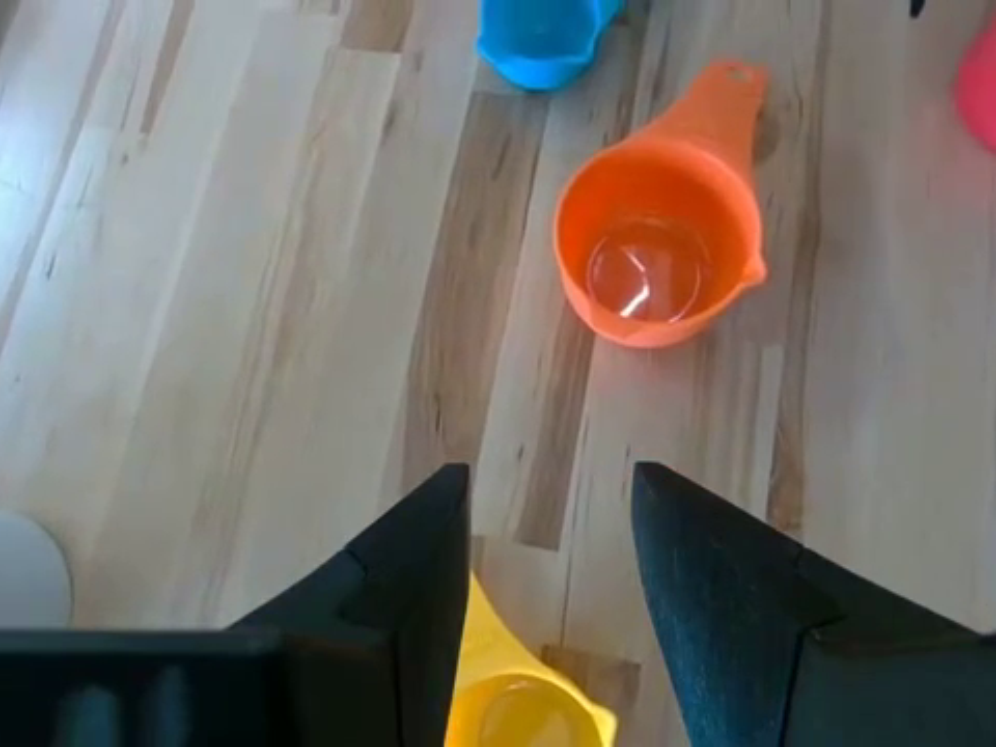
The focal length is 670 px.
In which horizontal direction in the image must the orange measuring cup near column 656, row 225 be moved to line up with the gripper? Left.
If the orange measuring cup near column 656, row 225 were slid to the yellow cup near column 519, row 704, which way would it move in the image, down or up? Down.
